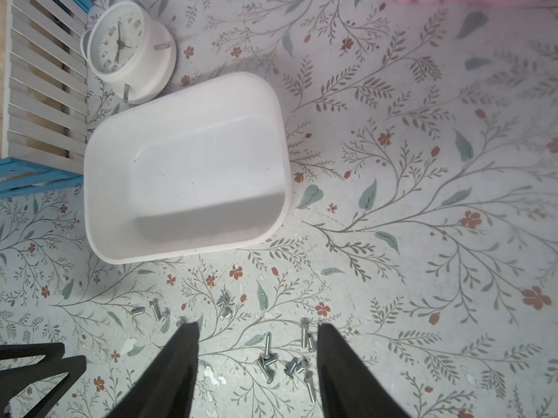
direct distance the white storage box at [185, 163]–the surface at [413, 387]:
0.34 metres
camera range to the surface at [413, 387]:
0.24 metres
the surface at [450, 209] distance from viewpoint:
0.25 metres
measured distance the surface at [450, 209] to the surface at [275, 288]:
0.19 metres
